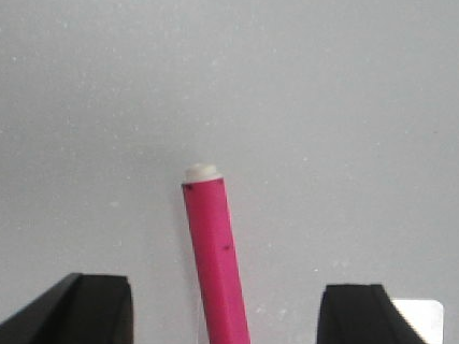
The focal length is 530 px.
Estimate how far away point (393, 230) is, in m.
0.211
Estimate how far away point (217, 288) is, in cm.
19.2
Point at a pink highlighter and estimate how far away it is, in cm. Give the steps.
Position in the image: (203, 186)
Opposite edges: (206, 325), (245, 318)
Size in the image = √((245 − 206)² + (325 − 318)²) = 40 px
Actual size ≈ 1.5 cm
Distance from the camera = focal length × actual size / size in the image = 530 × 1.5 / 40 = 19.9 cm
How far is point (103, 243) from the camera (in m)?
0.200
